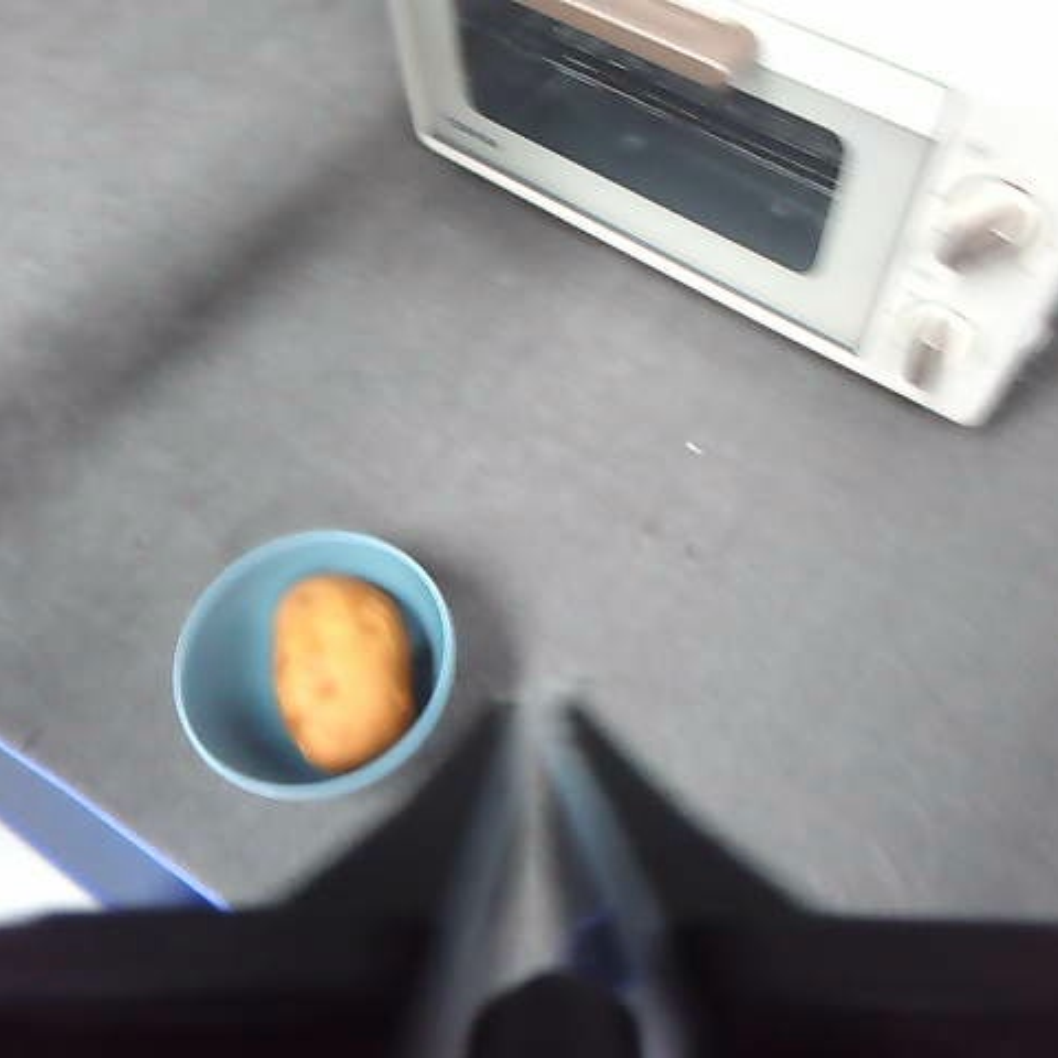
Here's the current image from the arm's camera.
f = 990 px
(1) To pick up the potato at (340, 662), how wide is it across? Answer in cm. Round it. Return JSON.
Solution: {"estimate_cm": 6}
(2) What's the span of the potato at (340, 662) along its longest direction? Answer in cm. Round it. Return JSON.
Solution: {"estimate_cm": 9}
